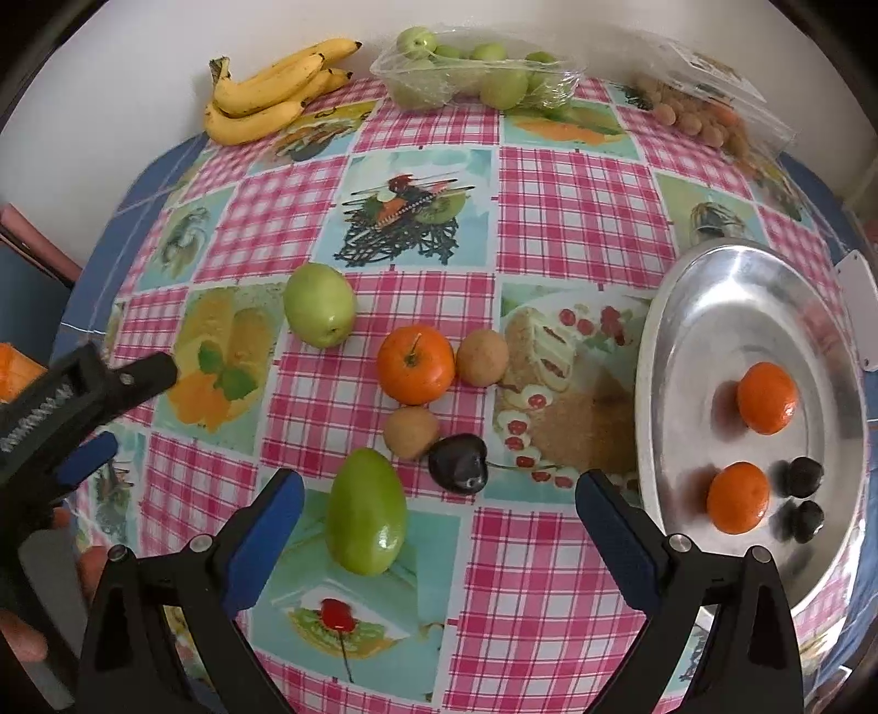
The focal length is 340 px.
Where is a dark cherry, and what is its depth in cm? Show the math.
Pixel: (455, 459)
Edge pixels: (456, 434), (459, 493)
Size in pixels = √((459 − 456)² + (493 − 434)²) = 59 px
Physical size ≈ 2.6 cm
Distance = focal length × physical size ÷ size in pixels = 340 × 2.6 ÷ 59 = 15.0 cm
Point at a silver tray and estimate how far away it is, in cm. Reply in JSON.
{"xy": [718, 288], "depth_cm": 15.1}
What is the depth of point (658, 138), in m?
0.205
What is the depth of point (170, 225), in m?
0.268
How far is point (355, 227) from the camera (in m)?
0.212
